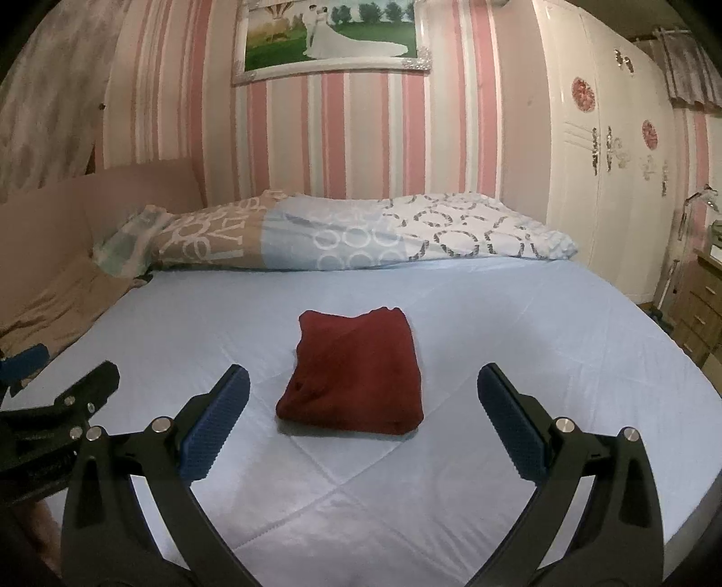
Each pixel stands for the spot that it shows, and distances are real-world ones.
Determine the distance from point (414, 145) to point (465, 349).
roughly 155.0 cm
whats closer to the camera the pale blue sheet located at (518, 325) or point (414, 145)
The pale blue sheet located at (518, 325) is closer to the camera.
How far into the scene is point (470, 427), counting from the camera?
Estimated at 36.2 cm.
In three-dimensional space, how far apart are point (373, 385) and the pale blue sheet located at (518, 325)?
Looks like 42.5 cm.
